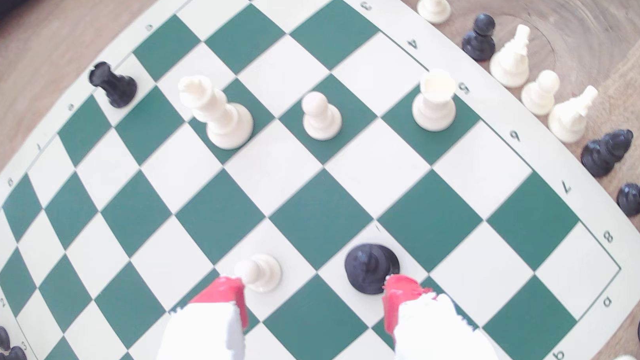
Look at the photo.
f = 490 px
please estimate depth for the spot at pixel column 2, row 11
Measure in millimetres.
Approximately 292 millimetres.
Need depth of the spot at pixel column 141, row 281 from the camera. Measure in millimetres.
Approximately 232 millimetres.
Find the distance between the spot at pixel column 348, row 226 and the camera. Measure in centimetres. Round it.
Approximately 22 centimetres.
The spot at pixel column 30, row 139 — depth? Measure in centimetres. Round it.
Approximately 27 centimetres.
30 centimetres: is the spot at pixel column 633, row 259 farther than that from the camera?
No.
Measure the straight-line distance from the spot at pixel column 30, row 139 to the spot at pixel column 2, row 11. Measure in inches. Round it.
Approximately 6 inches.
